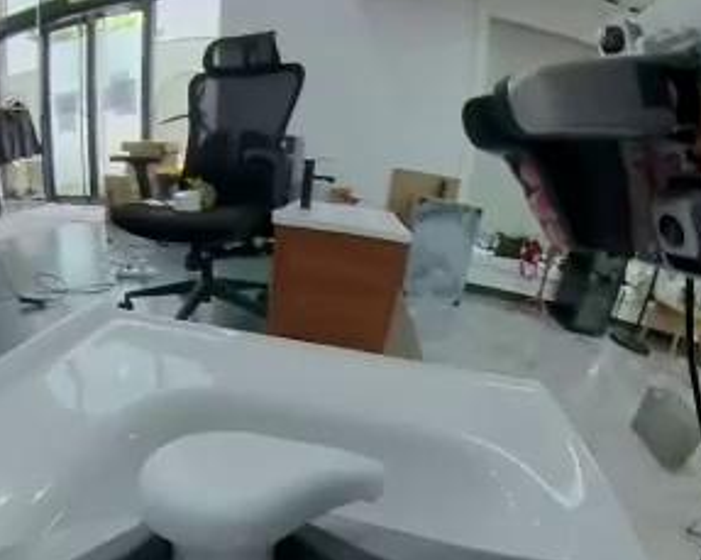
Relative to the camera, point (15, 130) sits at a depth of ten feet.
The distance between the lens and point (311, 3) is ten feet.
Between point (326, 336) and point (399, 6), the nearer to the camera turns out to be point (326, 336).
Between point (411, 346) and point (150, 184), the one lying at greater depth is point (411, 346).
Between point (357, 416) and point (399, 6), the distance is thirteen feet.
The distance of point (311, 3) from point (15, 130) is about twelve feet.
